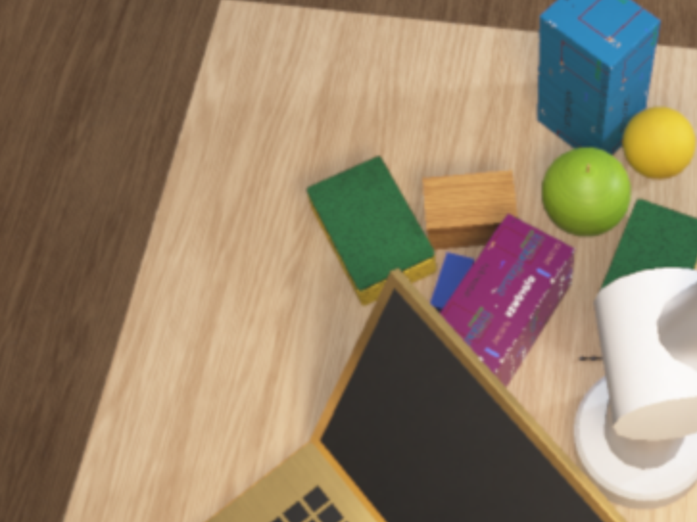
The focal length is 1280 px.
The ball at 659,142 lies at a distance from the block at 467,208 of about 17.9 cm.
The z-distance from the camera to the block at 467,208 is 111.1 cm.
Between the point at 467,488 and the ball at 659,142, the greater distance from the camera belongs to the ball at 659,142.
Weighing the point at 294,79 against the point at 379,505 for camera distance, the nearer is the point at 379,505.
